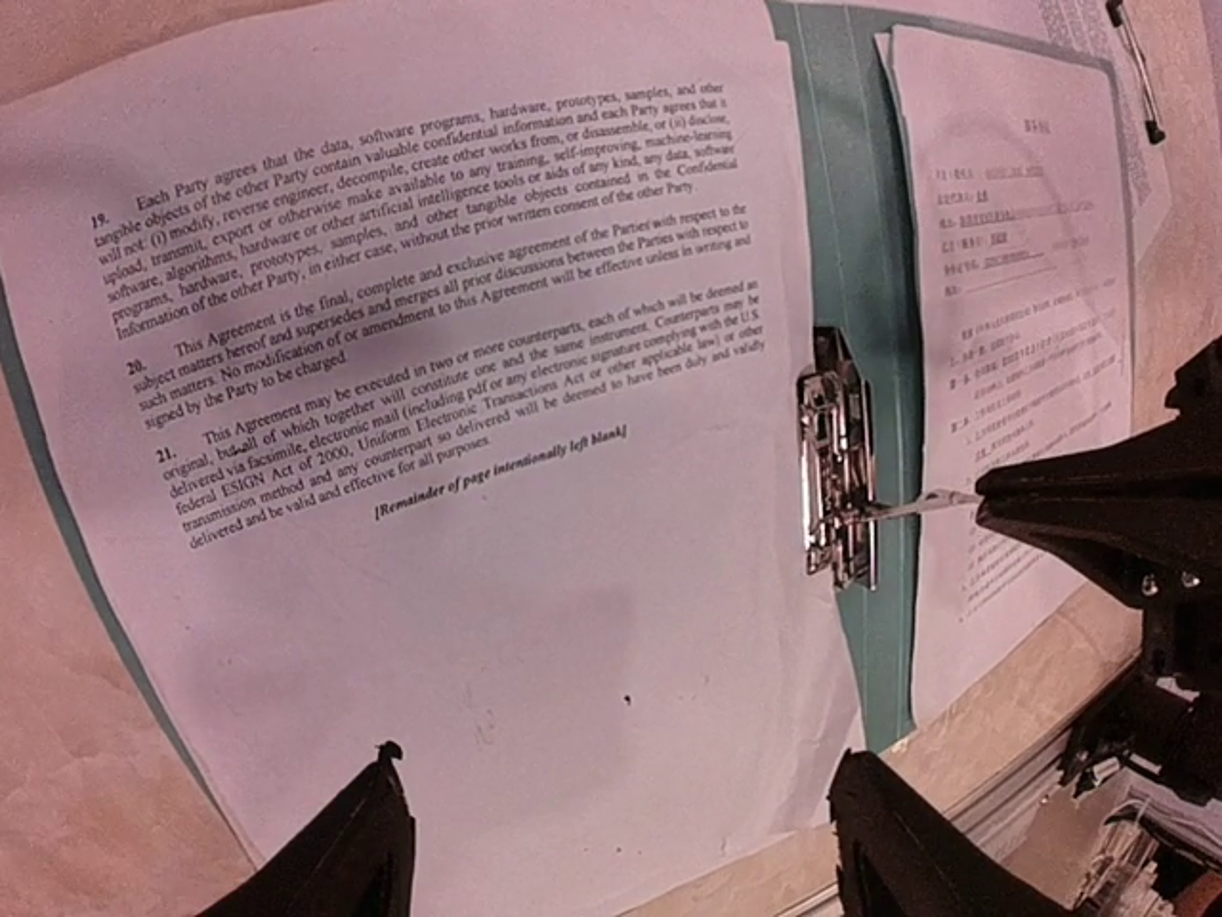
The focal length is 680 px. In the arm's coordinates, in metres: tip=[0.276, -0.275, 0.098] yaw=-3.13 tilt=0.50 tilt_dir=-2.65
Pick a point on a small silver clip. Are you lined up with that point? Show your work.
Small silver clip: pixel (839, 459)
Spot straight below the gripper: (469, 588)
Gap right in the picture ≈ 0.119 m
Gap up in the picture ≈ 0.022 m
Picture right, in the arm's axes = (cos(yaw), sin(yaw)) = (cos(-3.13), sin(-3.13)) = (-1.000, -0.012)
Picture up, in the arm's axes = (-sin(yaw), cos(yaw)) = (0.012, -1.000)
Move = gap right × picture right + gap up × picture up = 0.119 × (-1.000, -0.012) + 0.022 × (0.012, -1.000) = (-0.119, -0.023) m
New position = tip + move = (0.276, -0.275) + (-0.119, -0.023) = (0.157, -0.298) m
Distance to move = √((-0.119)² + (-0.023)²) = 0.121 m
Lined up (within 0.02 m)? 0.121 ≥ 0.02, so no
